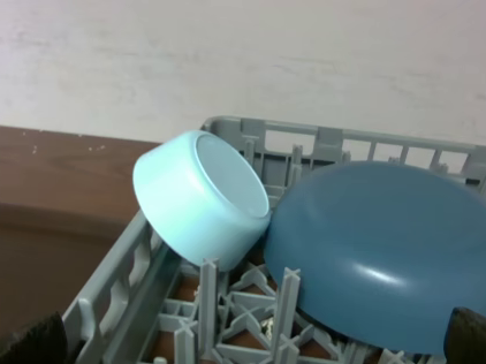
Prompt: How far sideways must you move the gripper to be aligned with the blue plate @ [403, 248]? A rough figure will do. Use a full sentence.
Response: Seen from the wrist camera, the blue plate is offset from the fingertips by 0.09 metres to the right.

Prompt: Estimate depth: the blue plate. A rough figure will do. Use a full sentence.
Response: The camera sees the blue plate at a depth of 0.24 metres.

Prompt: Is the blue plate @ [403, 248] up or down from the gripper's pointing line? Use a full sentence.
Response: For pointing at the blue plate @ [403, 248], the required vertical shift in gripper coordinates is down.

